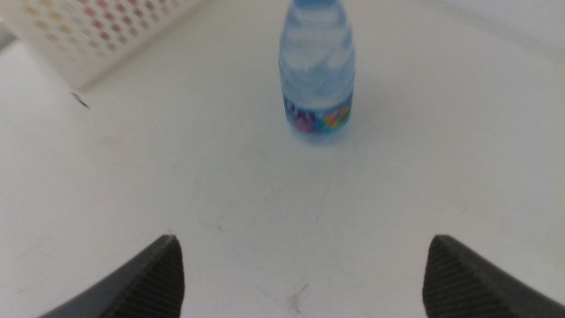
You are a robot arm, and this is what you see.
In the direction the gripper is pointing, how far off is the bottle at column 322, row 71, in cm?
about 21.4cm

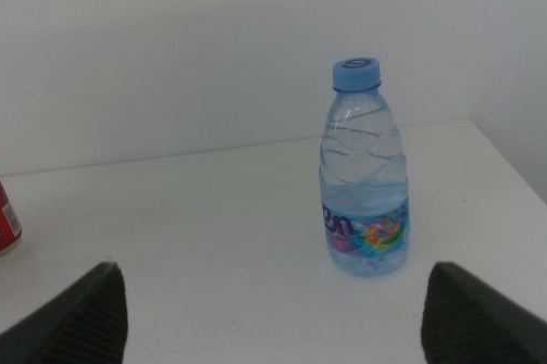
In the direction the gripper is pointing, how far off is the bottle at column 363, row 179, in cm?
about 21.0cm

